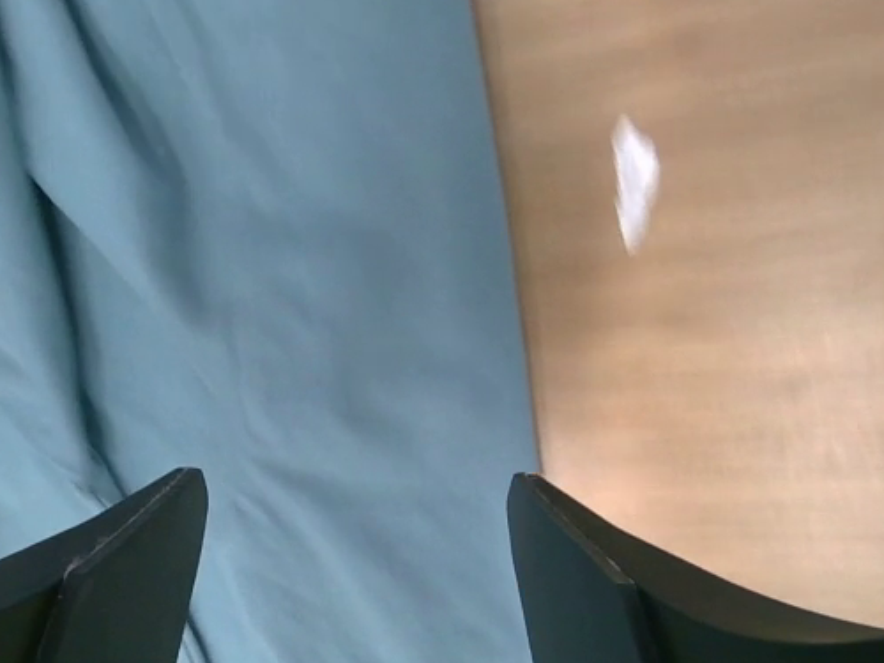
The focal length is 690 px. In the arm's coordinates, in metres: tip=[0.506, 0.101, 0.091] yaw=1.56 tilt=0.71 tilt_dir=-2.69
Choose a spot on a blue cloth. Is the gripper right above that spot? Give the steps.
Blue cloth: pixel (133, 228)
Going straight down, the gripper lands at: (438, 406)
Error right in the picture ≈ -0.108 m
Error up in the picture ≈ 0.053 m
Picture right, in the arm's axes = (cos(yaw), sin(yaw)) = (cos(1.56), sin(1.56)) = (0.011, 1.000)
Picture up, in the arm's axes = (-sin(yaw), cos(yaw)) = (-1.000, 0.011)
Move = error right × picture right + error up × picture up = -0.108 × (0.011, 1.000) + 0.053 × (-1.000, 0.011) = (-0.054, -0.107) m
Target = tip + move = (0.506, 0.101) + (-0.054, -0.107) = (0.452, -0.006) m
Distance to move = √((-0.054)² + (-0.107)²) = 0.120 m
Lined up (within 0.02 m)? 0.120 ≥ 0.02, so no
